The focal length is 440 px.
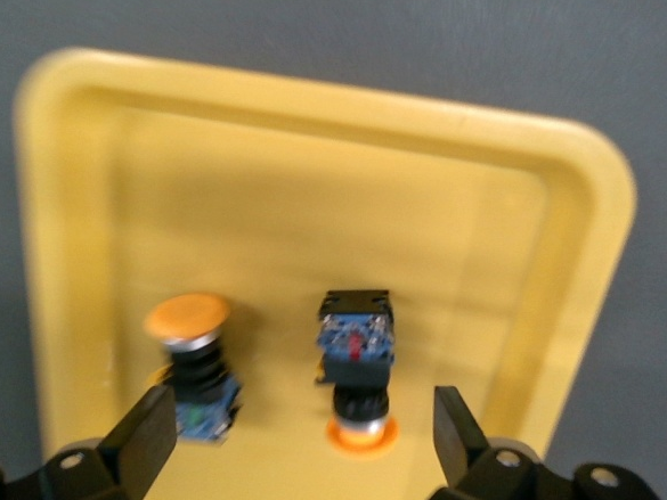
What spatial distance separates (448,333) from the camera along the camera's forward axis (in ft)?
0.765

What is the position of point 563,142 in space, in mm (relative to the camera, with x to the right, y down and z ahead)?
(91, -42, 174)

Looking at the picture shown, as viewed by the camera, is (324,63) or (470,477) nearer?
(470,477)

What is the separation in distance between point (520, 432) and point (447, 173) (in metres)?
0.131

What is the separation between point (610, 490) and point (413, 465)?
0.614 feet

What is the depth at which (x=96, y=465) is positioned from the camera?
10.5cm

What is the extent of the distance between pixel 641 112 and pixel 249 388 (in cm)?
24.2

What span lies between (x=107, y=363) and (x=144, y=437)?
0.156 metres

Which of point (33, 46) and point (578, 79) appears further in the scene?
point (33, 46)

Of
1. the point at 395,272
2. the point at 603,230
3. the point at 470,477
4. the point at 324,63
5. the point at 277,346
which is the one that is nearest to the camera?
the point at 470,477

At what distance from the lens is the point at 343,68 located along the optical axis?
201 millimetres

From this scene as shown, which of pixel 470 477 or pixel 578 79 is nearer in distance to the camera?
pixel 470 477

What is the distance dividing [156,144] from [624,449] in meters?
0.297

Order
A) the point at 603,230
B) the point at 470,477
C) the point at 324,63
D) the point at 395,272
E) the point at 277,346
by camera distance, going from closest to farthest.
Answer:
the point at 470,477
the point at 603,230
the point at 324,63
the point at 395,272
the point at 277,346

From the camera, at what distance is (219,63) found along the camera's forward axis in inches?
8.15

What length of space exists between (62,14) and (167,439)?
8.04 inches

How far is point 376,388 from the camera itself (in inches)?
8.61

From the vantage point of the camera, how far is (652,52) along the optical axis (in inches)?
7.27

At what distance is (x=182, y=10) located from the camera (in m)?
0.202

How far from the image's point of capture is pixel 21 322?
270mm

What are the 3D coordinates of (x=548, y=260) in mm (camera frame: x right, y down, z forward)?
(100, 5, 206)

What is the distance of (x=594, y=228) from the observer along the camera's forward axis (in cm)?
18.1

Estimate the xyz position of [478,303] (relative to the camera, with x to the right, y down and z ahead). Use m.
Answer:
(0.074, 0.027, 0.226)
